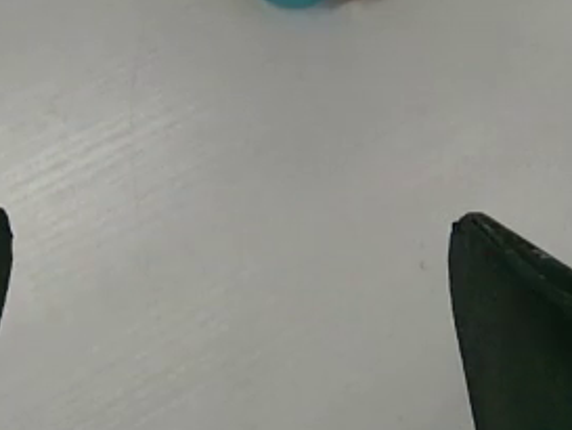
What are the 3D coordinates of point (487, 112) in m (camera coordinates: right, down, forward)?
(0.080, -0.041, 0.326)

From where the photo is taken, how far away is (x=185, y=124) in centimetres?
32.3

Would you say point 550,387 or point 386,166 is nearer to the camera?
point 550,387

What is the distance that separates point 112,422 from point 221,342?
5.0 centimetres

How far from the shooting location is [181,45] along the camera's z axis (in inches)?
12.78

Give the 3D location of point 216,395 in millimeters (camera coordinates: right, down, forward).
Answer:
(-26, 67, 316)

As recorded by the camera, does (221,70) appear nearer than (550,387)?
No

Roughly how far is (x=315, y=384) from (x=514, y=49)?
15.4 cm

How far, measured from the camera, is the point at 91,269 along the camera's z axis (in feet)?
1.043

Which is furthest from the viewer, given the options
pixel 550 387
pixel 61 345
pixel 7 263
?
pixel 61 345

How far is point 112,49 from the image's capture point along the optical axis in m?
0.324

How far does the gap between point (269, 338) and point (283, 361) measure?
10mm

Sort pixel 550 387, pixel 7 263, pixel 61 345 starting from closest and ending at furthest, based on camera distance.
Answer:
pixel 550 387 → pixel 7 263 → pixel 61 345

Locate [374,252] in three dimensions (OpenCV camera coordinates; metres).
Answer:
(0.034, 0.014, 0.322)

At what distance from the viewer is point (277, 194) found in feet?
1.057

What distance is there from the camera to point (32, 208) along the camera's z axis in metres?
0.319

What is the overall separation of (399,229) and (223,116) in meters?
0.082

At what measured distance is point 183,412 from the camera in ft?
1.036

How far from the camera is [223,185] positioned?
0.322 metres

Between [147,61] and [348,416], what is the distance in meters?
0.158

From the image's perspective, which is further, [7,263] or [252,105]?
[252,105]

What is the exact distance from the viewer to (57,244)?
12.53 inches

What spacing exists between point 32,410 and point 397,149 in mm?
172
